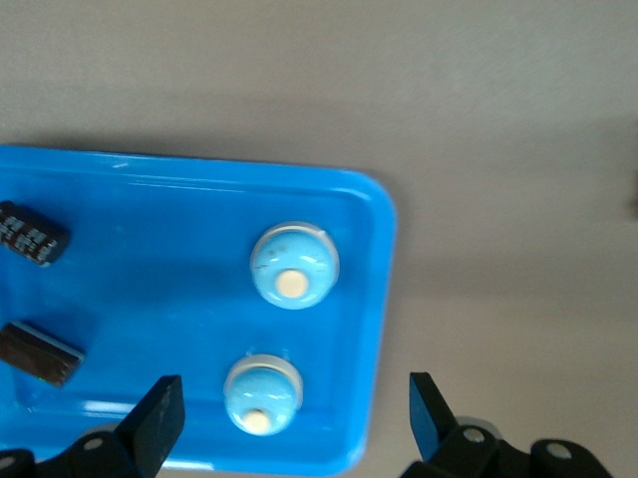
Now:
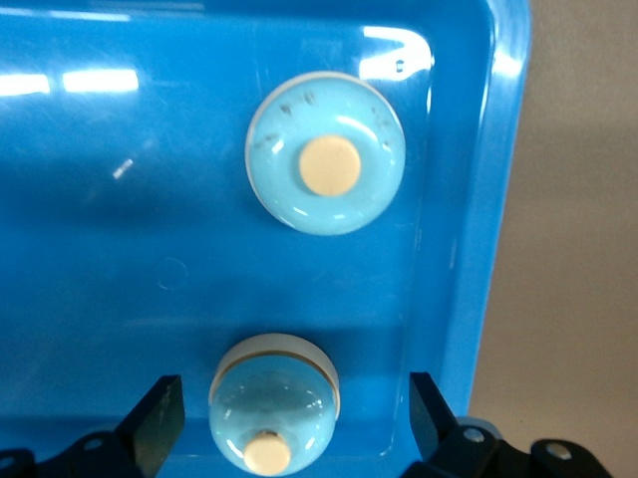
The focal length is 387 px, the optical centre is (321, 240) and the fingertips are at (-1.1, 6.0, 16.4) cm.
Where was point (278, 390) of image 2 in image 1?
[263, 387]
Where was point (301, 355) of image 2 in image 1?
[277, 368]
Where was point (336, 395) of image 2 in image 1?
[297, 391]
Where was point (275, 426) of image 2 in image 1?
[261, 407]
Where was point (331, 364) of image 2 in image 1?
[297, 372]
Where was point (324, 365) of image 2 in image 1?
[291, 373]
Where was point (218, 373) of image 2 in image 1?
[230, 375]
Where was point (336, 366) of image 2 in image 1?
[299, 374]
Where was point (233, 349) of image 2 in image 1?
[239, 361]
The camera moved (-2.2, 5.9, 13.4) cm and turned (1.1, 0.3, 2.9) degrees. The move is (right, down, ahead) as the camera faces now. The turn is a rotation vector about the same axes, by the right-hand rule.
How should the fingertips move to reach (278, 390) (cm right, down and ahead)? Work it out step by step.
Match in image 1: (263, 387)
Lens distortion: small, but there's too little parallax to triangulate reliably
Depth by eye ~ 16.4 cm
Right of the camera = (x - centre x) * depth / focal length = (278 - 321) * 16.4 / 387 = -1.8 cm
Down from the camera = (y - centre y) * depth / focal length = (390 - 240) * 16.4 / 387 = 6.4 cm
From the fingertips = (right, down, depth) - fingertips = (-1.8, 6.4, 16.4) - (-1.1, 6.0, 16.4) = (-0.7, 0.4, 0.0) cm
Between the fingers? yes
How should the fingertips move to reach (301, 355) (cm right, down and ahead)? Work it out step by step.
Match in image 1: (277, 368)
Lens distortion: small
With the camera's turn undone = (277, 368) rotated by (-1.1, -0.3, -2.9) degrees = (281, 379)
Shift in y = 379 - 355 = 24 px
Pixels from centre = 379 - 240 = 139 px
Depth = (focal length * move down - pixels from centre * move ahead) / shift = (387 * 5.9 - 139 * 13.4) / 24 = (2283.3 - 1862.6) / 24 = 420.7 / 24 = 17.5 cm
Right of the camera = (x - centre x) * depth / focal length = (301 - 321) * 17.5 / 387 = -0.9 cm
Down from the camera = (y - centre y) * depth / focal length = (355 - 240) * 17.5 / 387 = 5.2 cm
From the fingertips = (right, down, depth) - fingertips = (-0.9, 5.2, 17.5) - (-1.1, 6.0, 16.4) = (0.2, -0.8, 1.1) cm
Between the fingers? maybe
